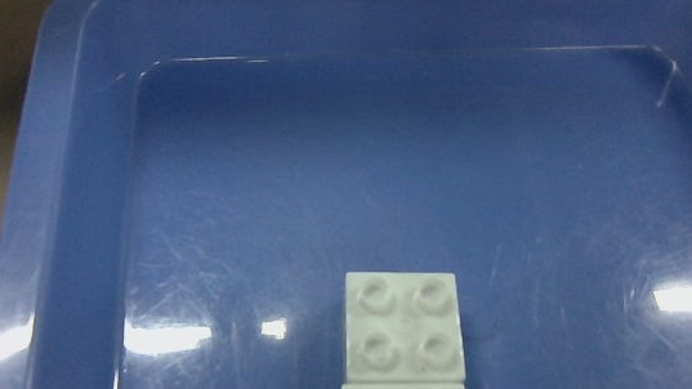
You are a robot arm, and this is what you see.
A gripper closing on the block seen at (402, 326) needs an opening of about 3 cm.
